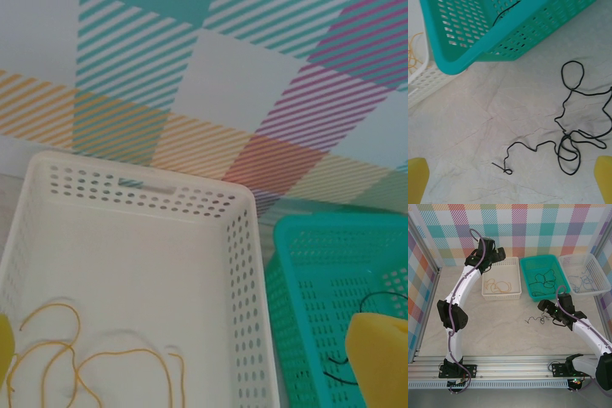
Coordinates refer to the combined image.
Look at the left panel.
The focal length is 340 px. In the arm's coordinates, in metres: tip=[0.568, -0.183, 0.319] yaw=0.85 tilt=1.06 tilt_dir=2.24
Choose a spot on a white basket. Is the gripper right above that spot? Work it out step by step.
White basket: at (139, 170)
Where the gripper would land: (85, 394)
Offset right in the picture ≈ 0.021 m
Offset up in the picture ≈ 0.214 m
Picture right, in the arm's axes = (cos(yaw), sin(yaw)) = (cos(0.85), sin(0.85)) = (0.660, 0.751)
Picture up, in the arm's axes = (-sin(yaw), cos(yaw)) = (-0.751, 0.660)
Move = offset right · picture right + offset up · picture up = 0.021 · (0.660, 0.751) + 0.214 · (-0.751, 0.660) = (-0.147, 0.157) m
New position = tip + move = (0.568, -0.183) + (-0.147, 0.157) = (0.421, -0.026) m
Length of the move = √((-0.147)² + 0.157²) = 0.215 m
Lined up (within 0.02 m)? 0.215 ≥ 0.02, so no
